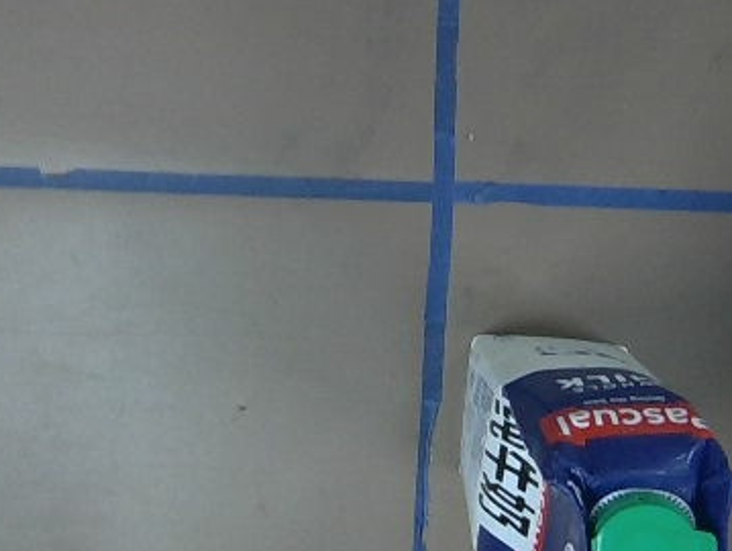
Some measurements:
viewer distance to the point at (286, 82): 44.4 cm
the point at (637, 331) depth estimate: 45.2 cm
camera range to the point at (590, 360): 36.3 cm
